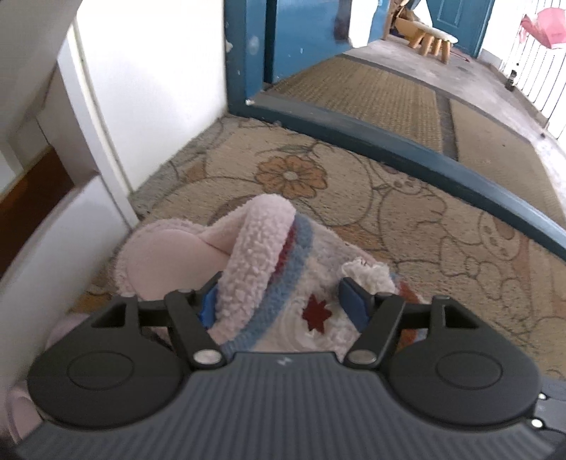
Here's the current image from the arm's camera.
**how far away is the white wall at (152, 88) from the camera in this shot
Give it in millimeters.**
241

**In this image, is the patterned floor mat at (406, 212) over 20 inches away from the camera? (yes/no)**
No

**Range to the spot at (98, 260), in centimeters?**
21.4

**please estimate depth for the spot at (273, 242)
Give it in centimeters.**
13.4

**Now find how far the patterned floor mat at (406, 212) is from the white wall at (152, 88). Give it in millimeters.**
326

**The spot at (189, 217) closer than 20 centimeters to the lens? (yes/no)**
No

